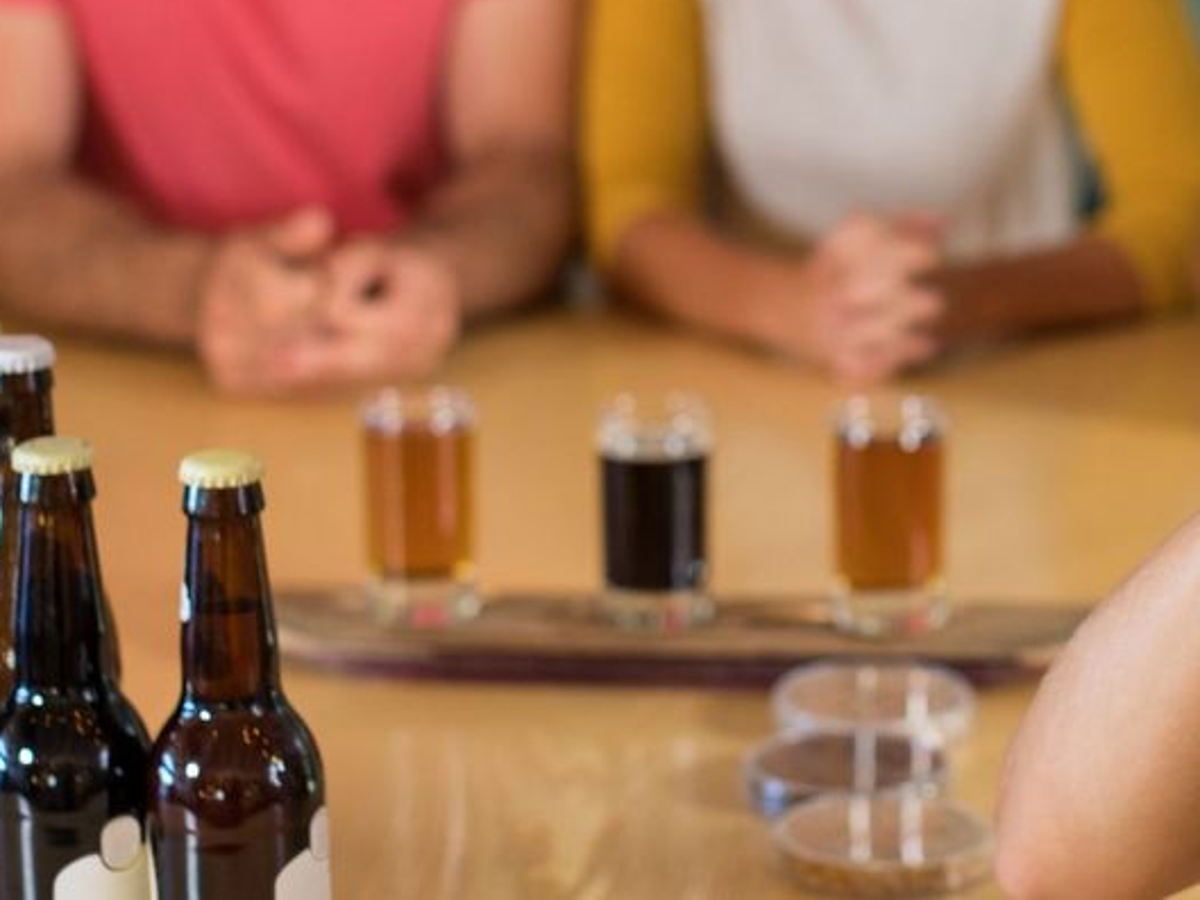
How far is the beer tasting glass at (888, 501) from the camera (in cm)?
174.9
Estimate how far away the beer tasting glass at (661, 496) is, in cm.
173.9
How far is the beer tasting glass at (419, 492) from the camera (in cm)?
175.6
